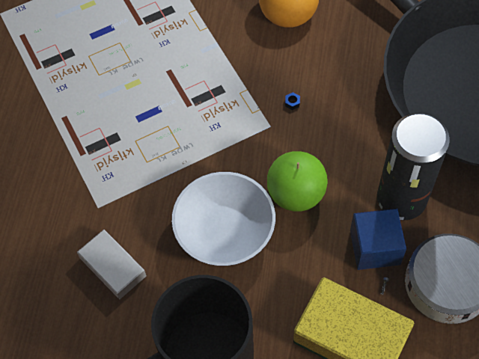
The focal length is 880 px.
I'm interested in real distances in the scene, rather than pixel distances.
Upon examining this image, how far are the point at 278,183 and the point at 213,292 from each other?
0.14 m

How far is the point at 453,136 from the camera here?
37.71 inches

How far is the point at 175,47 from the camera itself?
102.8 cm

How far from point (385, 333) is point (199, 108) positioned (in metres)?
0.33

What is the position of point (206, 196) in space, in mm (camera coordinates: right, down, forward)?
(-35, 18, 923)

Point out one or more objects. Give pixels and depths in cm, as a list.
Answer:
- can (412, 164): 80.9 cm
- block (111, 264): 88.3 cm

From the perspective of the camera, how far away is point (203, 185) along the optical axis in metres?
0.92

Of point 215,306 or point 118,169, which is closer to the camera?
point 215,306

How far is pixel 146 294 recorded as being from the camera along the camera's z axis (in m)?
0.89

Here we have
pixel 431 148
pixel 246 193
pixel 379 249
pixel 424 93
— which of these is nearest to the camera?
pixel 431 148

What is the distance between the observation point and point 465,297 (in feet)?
2.76

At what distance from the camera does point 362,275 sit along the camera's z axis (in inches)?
35.05

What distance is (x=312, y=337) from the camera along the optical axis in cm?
82.4

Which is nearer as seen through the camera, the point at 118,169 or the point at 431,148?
the point at 431,148

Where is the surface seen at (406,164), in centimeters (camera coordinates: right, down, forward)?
(15.4, -1.4, 81.3)

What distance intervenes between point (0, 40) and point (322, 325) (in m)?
0.52

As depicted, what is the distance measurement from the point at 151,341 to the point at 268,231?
0.16 m

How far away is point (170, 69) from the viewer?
1014 mm
